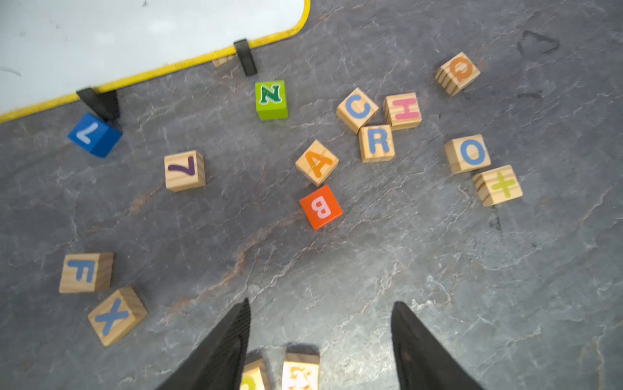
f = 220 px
### Is the green block @ [271, 103] more than 4cm wide from edge to edge?
No

### Holding the camera still, in which sideways direction must the blue block @ [94, 136] be moved to be centred in the image?
Right

### Would a person carrying the blue block @ [94, 136] over to the orange block @ [321, 207] have to move it toward the right or the left side of the photo?
Right

### Is the orange block @ [321, 207] narrow enough to fit between gripper fingers opened all the way to 7cm?
Yes

### which direction does the blue block @ [94, 136] need to be dragged to reach the green block @ [271, 103], right or left?
Right

### In the image, should the orange block @ [321, 207] move up or down to reach the blue block @ [94, 136]?
Up

### To place the orange block @ [321, 207] at the green block @ [271, 103], would a person move it down or up in the picture?
Up

